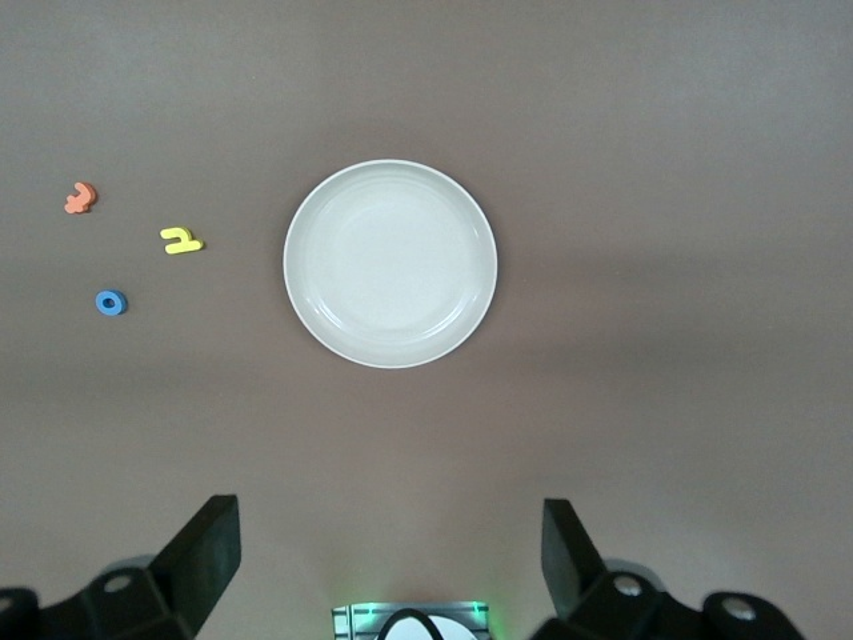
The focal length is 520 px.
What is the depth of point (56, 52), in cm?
43.5
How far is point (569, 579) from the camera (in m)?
0.119
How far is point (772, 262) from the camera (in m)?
0.514
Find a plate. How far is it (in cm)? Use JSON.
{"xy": [392, 254], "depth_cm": 49.6}
